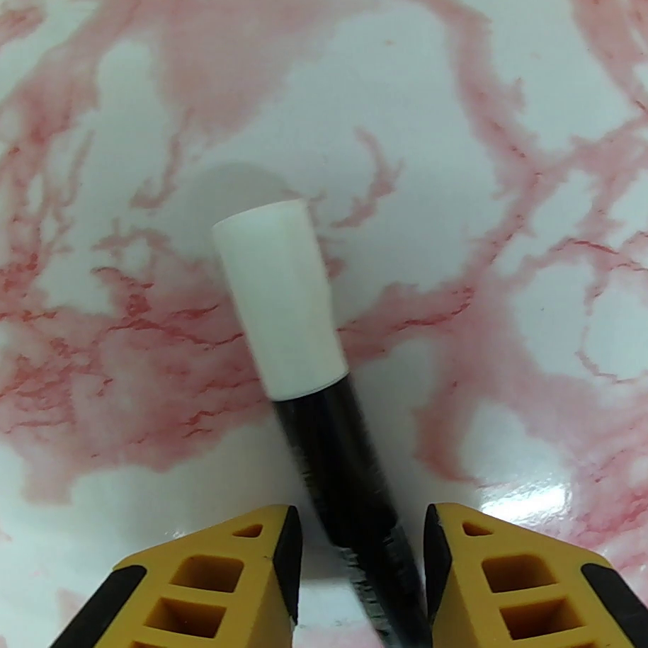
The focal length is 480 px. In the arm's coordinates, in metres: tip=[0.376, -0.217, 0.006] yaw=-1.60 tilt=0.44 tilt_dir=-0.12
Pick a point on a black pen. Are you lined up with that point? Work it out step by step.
Black pen: at (353, 483)
Going straight down, the gripper lands at: (336, 507)
Gap right in the picture ≈ 0.003 m
Gap up in the picture ≈ 0.013 m
Picture right, in the arm's axes = (cos(yaw), sin(yaw)) = (cos(-1.60), sin(-1.60)) = (-0.029, -1.000)
Picture up, in the arm's axes = (-sin(yaw), cos(yaw)) = (1.000, -0.029)
Move = gap right × picture right + gap up × picture up = 0.003 × (-0.029, -1.000) + 0.013 × (1.000, -0.029) = (0.013, -0.003) m
Target = tip + move = (0.376, -0.217) + (0.013, -0.003) = (0.389, -0.220) m
Length of the move = √(0.013² + (-0.003)²) = 0.013 m
Lined up (within 0.02 m)? 0.013 < 0.02, so yes
